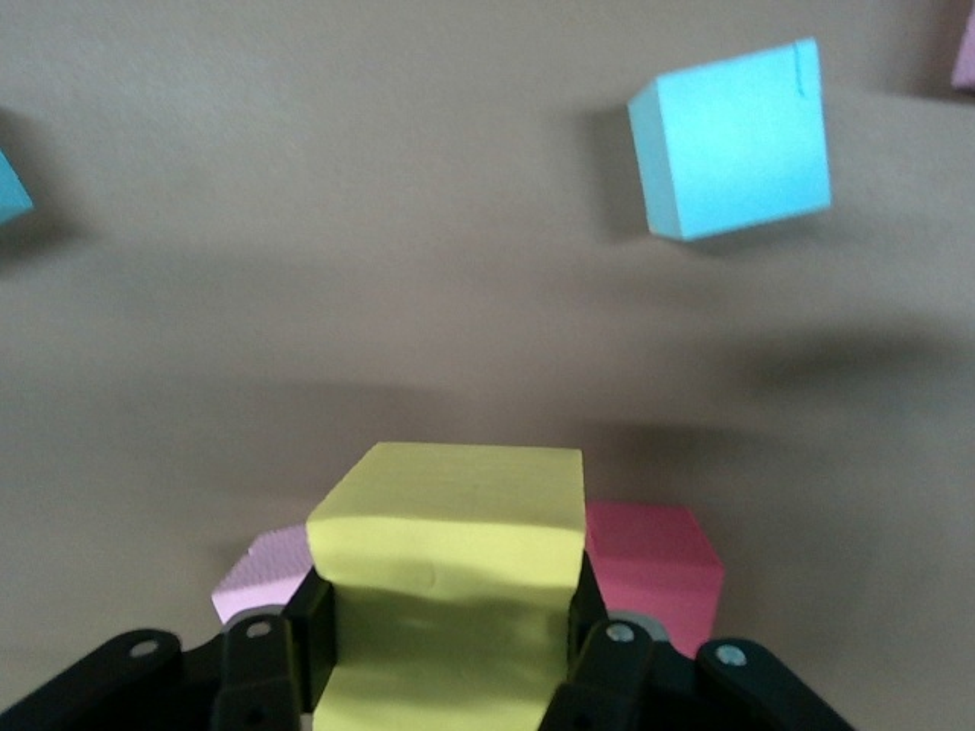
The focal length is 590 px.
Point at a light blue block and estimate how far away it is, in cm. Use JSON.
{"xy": [728, 133], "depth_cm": 22.4}
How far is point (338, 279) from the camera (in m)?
0.302
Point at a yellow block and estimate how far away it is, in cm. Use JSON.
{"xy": [448, 544], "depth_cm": 13.3}
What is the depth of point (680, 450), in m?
0.319
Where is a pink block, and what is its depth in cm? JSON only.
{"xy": [658, 567], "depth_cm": 27.1}
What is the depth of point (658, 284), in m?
0.297
